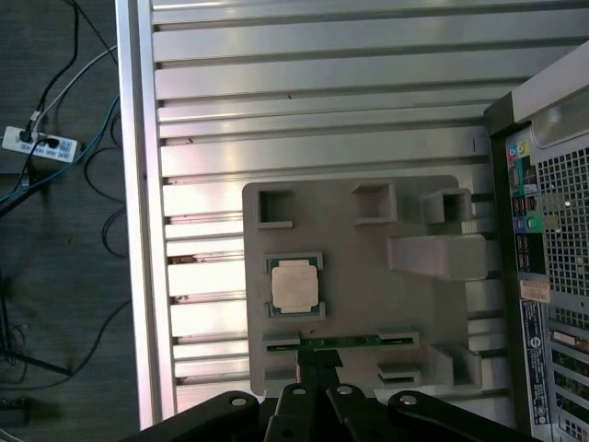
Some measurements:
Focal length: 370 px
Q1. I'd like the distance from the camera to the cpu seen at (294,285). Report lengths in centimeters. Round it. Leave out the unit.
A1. 34

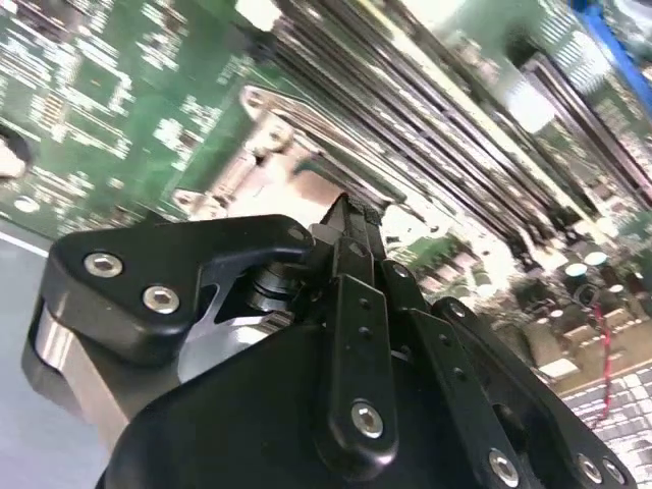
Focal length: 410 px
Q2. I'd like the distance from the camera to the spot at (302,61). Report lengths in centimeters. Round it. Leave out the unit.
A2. 13

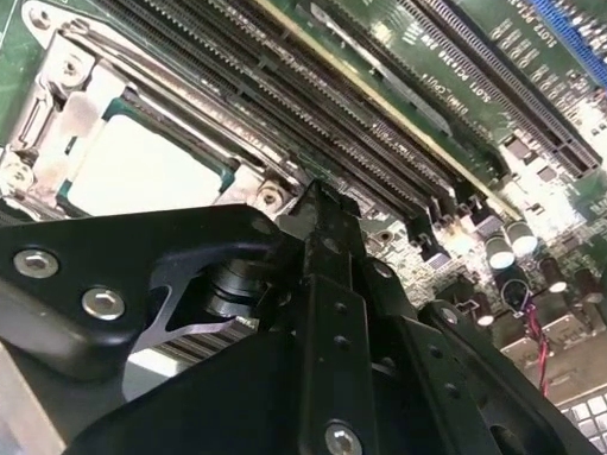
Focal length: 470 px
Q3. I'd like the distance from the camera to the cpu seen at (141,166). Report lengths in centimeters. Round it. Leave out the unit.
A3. 15

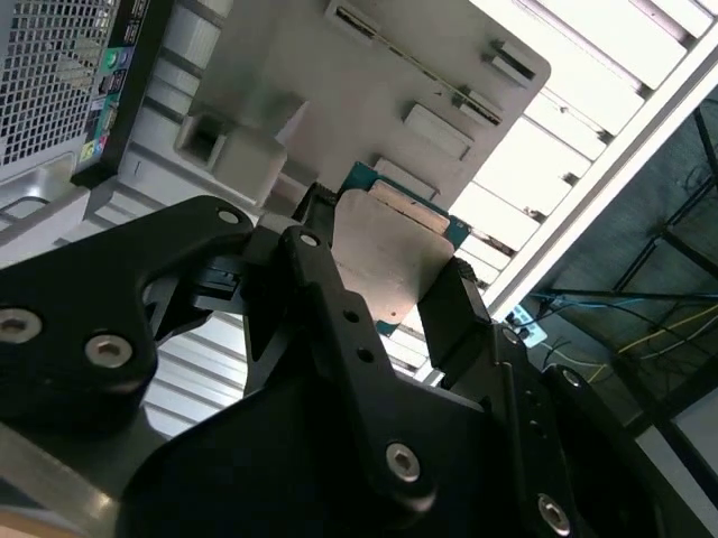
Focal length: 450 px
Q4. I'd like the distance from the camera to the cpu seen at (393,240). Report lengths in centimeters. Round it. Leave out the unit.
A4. 15

